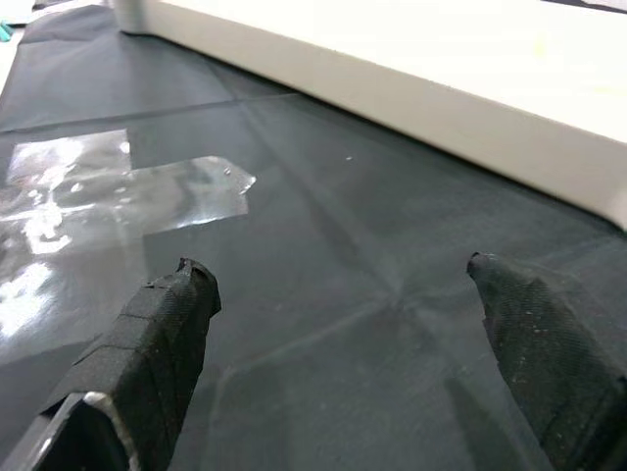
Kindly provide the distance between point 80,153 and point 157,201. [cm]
6.9 centimeters or so.
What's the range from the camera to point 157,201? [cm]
I'd say 19.1 centimeters.
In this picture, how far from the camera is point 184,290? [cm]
The camera is 8.5 centimeters from point 184,290.
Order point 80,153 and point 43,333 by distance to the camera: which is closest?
The closer one is point 43,333.
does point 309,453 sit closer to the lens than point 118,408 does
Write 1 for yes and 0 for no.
0
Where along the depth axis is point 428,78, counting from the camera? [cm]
That's 21.2 centimeters.
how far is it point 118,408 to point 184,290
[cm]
Approximately 2.9 centimeters.
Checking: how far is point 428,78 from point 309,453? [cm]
18.6 centimeters
